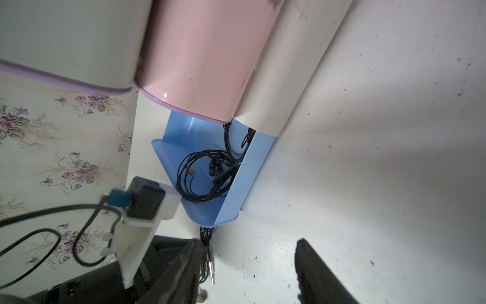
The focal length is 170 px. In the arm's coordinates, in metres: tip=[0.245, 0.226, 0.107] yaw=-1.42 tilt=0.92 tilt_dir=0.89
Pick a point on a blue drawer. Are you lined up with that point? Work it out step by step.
Blue drawer: pixel (247, 179)
Spot straight below the gripper: (313, 219)
Gap right in the picture: about -0.061 m
Gap up in the picture: about 0.037 m
Picture right, in the arm's axes = (cos(yaw), sin(yaw)) = (cos(-1.42), sin(-1.42)) = (0.150, -0.989)
Picture up, in the arm's axes = (-sin(yaw), cos(yaw)) = (0.989, 0.150)
Move = gap right * picture right + gap up * picture up = -0.061 * (0.150, -0.989) + 0.037 * (0.989, 0.150) = (0.027, 0.066) m
New position = tip + move = (0.245, 0.226) + (0.027, 0.066) = (0.272, 0.292) m
Length of the move = sqrt(0.027^2 + 0.066^2) = 0.071 m
Lined up (within 0.02 m)? 0.071 >= 0.02, so no
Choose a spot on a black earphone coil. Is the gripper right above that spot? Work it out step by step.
Black earphone coil: pixel (214, 169)
Spot straight below the gripper: (313, 219)
Gap right in the picture: about -0.143 m
Gap up in the picture: about 0.051 m
Picture right, in the arm's axes = (cos(yaw), sin(yaw)) = (cos(-1.42), sin(-1.42)) = (0.150, -0.989)
Picture up, in the arm's axes = (-sin(yaw), cos(yaw)) = (0.989, 0.150)
Move = gap right * picture right + gap up * picture up = -0.143 * (0.150, -0.989) + 0.051 * (0.989, 0.150) = (0.029, 0.149) m
New position = tip + move = (0.245, 0.226) + (0.029, 0.149) = (0.274, 0.375) m
Length of the move = sqrt(0.029^2 + 0.149^2) = 0.152 m
Lined up (within 0.02 m)? 0.152 >= 0.02, so no
